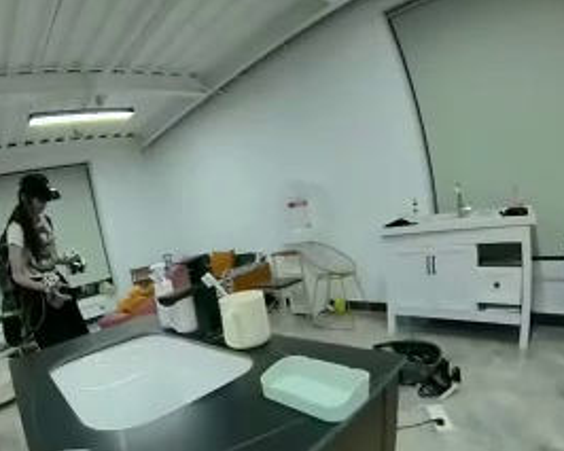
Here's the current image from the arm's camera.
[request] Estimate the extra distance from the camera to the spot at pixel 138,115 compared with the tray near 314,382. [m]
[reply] 3.96
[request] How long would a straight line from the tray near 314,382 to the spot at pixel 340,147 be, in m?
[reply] 3.01
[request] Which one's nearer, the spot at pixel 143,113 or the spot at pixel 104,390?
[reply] spot at pixel 104,390
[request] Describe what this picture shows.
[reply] A room with white walls has a dark countertop with a white basin and containers in front, a person in a cap at the left, and a white cabinet with a faucet at the right.
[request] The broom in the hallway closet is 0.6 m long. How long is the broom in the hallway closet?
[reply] The broom in the hallway closet is 0.6 m long.
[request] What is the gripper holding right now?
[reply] No gripper can be seen at the edge of the photo, so nothing is visibly being held by it.
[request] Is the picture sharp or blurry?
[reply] The picture is rather soft and blurry, with fine details hard to make out.
